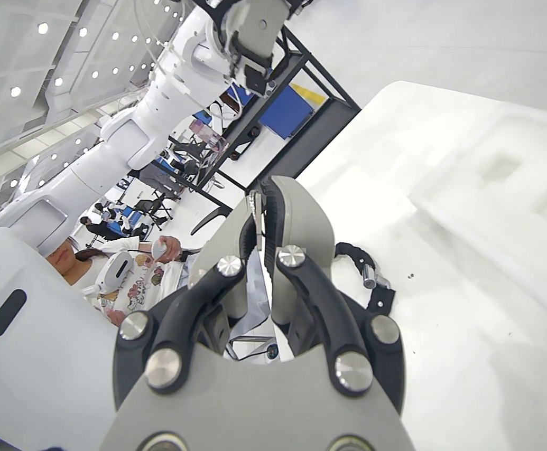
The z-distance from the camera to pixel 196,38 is 30.8 cm.
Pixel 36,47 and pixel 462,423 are 548.1 cm apart.
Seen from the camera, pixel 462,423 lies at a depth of 27.6 cm.
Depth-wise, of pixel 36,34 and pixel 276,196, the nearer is pixel 276,196.
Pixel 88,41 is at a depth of 396.3 cm.
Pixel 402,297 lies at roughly 39.2 cm from the camera.
